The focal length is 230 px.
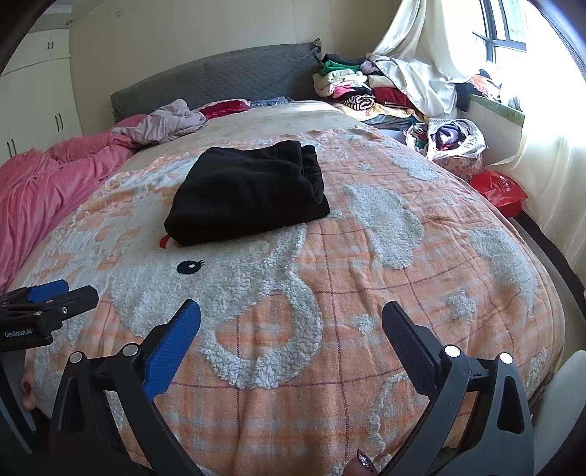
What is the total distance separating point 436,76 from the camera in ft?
3.67

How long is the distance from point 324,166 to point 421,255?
10.21 inches

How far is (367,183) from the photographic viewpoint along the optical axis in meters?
0.34

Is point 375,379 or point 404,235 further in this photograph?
point 404,235

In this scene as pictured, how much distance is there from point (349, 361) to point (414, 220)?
19.1 centimetres

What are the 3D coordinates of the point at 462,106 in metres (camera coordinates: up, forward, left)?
(1.022, 1.108, -1.304)

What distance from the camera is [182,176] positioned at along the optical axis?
456 mm

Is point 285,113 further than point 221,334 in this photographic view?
Yes

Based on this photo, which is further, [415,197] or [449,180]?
[449,180]

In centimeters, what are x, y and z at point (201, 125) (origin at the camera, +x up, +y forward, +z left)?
(66.2, 110.5, 51.6)

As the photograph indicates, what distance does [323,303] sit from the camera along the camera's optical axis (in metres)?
0.17

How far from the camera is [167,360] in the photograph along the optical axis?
6.9cm

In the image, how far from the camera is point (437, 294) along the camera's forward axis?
0.16 meters

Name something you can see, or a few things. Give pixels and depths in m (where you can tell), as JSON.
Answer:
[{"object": "red bag", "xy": [498, 190]}, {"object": "crumpled mauve garment", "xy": [169, 121], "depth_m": 0.964}, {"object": "grey headboard", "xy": [219, 80], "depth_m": 1.571}, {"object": "pink duvet", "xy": [48, 182]}, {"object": "black garment", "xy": [249, 193], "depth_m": 0.247}]

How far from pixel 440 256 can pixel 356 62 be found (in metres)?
1.83

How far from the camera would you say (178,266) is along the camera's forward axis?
226mm

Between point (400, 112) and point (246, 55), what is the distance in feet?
4.63

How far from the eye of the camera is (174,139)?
40.00 inches
